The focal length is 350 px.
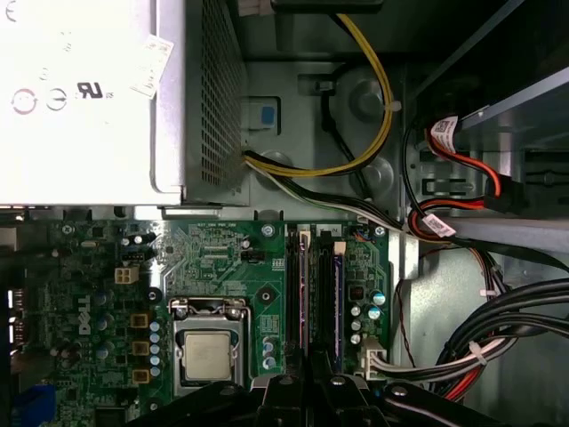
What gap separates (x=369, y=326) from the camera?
225 millimetres

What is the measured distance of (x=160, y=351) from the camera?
0.230 meters

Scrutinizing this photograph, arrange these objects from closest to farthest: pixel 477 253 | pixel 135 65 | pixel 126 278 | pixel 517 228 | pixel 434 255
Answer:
pixel 135 65 → pixel 517 228 → pixel 477 253 → pixel 126 278 → pixel 434 255

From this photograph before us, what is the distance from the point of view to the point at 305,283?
0.745 ft

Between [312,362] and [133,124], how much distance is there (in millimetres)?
94

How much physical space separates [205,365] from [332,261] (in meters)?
0.106

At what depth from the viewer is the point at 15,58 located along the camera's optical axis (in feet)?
0.289

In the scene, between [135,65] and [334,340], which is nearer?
[135,65]

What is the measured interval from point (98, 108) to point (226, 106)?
7.1 centimetres

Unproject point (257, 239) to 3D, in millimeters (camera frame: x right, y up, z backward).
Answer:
(-17, -14, -232)

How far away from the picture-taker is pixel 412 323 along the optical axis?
245 millimetres

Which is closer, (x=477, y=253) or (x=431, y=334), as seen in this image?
(x=477, y=253)

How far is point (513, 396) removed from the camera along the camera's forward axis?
0.826ft

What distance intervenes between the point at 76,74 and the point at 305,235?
159 millimetres

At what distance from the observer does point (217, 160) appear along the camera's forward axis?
0.440 ft

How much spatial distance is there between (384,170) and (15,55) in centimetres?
20.3

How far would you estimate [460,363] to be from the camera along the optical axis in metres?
0.178

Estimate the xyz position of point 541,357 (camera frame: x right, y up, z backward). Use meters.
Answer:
(0.186, -0.100, -0.251)

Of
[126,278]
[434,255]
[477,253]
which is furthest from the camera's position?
[434,255]

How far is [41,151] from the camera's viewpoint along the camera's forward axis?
0.089m

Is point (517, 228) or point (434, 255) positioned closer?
point (517, 228)

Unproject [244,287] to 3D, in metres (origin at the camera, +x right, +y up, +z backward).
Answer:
(-0.026, -0.046, -0.232)

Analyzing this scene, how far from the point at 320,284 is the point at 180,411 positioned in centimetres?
14.8
